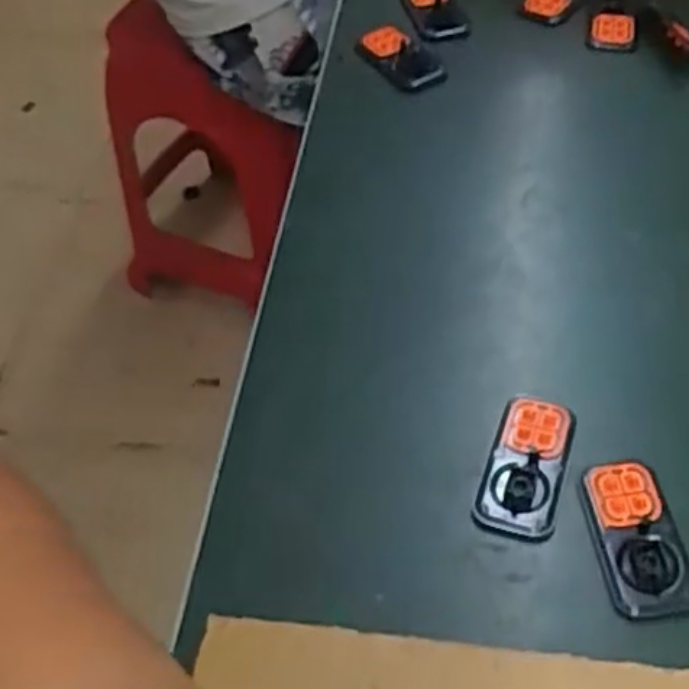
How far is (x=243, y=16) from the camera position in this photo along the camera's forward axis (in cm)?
105.0

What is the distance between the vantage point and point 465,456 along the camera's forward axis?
46.0 centimetres

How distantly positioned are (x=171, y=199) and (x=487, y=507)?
4.858 feet

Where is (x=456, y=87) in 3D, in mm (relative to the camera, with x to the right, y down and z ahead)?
(80, -183, 647)

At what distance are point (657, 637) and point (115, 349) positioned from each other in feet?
4.49

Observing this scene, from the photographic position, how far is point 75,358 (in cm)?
167.5

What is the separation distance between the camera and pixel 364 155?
60.4 cm

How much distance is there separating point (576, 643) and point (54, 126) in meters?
1.75

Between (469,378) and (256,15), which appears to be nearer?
(469,378)

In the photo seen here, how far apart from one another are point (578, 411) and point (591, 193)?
0.555 ft

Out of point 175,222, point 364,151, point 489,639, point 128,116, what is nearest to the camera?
point 489,639

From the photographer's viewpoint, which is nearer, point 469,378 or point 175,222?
point 469,378

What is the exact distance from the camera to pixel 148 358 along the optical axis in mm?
1580

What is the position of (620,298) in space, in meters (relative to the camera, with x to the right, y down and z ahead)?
(0.162, -0.027, 0.533)

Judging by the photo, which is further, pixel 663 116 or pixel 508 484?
pixel 663 116

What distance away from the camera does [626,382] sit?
1.584 ft

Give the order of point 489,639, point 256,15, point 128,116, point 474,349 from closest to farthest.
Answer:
point 489,639
point 474,349
point 256,15
point 128,116

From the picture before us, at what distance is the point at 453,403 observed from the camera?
479 mm

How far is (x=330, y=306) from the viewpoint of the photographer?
1.730ft

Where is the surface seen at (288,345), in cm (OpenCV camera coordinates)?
(-2.9, 0.0, 51.3)

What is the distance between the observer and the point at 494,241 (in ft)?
1.81

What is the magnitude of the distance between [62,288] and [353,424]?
1.42 m

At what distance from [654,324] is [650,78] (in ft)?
0.71
